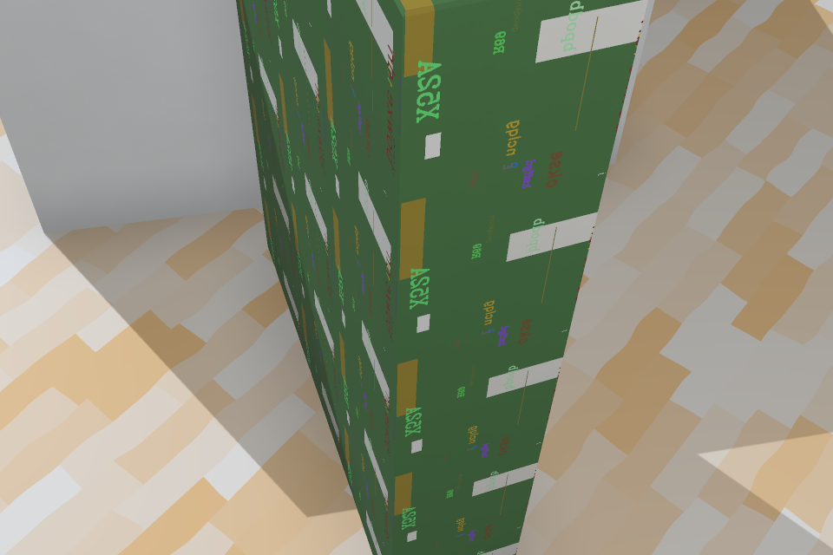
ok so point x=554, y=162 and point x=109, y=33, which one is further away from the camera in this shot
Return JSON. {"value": "point x=109, y=33"}
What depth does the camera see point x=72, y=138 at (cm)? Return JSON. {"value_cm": 49.3}
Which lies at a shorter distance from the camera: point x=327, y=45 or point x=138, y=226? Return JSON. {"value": "point x=327, y=45"}
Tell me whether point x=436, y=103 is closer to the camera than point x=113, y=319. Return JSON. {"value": true}
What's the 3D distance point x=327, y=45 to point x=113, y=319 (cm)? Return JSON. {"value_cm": 27.8}
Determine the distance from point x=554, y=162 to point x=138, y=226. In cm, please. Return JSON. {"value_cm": 34.5}
